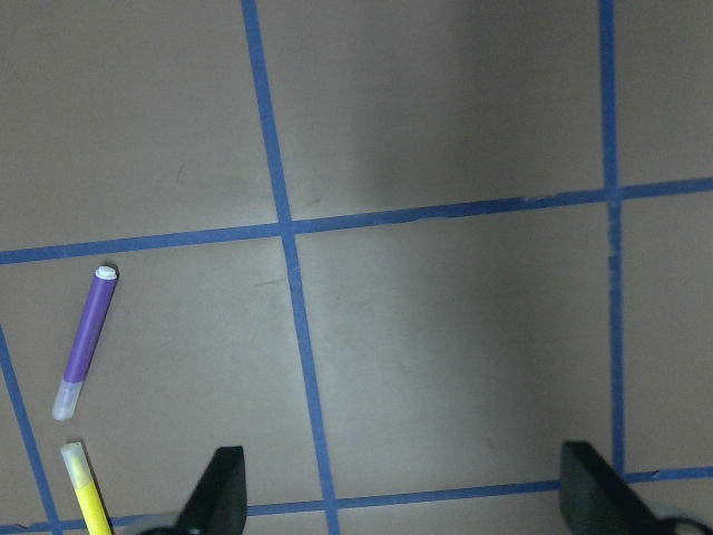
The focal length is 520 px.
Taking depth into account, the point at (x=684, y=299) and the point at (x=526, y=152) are 149 millimeters apart.
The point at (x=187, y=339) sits 367 millimeters from the camera.
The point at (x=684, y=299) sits 348 millimeters from the camera.
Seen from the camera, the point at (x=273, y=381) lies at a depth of 372 millimeters.
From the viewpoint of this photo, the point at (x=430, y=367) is 366 millimeters away.
